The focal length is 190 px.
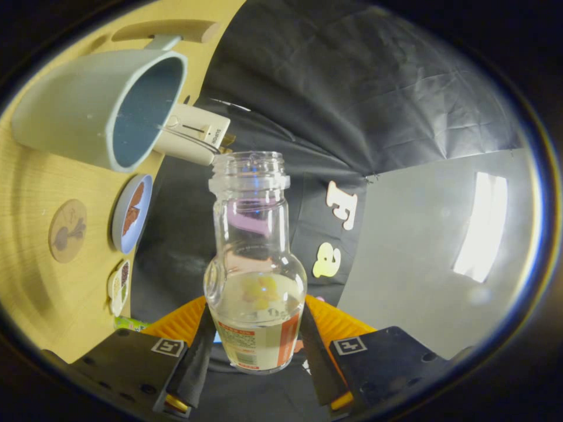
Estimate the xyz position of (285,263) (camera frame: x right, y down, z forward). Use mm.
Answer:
(2, 32, 100)

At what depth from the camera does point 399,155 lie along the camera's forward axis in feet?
3.742

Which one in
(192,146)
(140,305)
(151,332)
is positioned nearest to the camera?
(151,332)

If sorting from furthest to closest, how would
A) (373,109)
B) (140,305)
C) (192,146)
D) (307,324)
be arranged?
(373,109)
(140,305)
(192,146)
(307,324)

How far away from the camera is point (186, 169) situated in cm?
75.0

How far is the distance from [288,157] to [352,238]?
0.836 metres

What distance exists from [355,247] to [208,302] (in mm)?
1466

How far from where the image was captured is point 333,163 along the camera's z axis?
124.6 cm

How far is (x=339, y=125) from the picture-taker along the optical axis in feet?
2.903

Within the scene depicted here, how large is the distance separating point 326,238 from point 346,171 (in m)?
0.587

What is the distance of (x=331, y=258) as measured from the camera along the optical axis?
1216 mm

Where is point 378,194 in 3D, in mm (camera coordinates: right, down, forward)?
(884, -179, 1587)

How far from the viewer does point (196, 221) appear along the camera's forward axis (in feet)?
2.451

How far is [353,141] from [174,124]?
100.6cm

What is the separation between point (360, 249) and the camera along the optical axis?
1549 millimetres

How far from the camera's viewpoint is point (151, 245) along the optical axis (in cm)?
63.1

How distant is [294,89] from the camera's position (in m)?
0.632

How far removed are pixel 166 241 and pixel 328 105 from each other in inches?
38.40

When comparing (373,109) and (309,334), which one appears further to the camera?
(373,109)

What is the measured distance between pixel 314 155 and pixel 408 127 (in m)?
0.645

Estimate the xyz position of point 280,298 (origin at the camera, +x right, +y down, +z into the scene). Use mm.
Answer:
(0, 52, 91)

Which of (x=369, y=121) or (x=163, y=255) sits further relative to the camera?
(x=369, y=121)
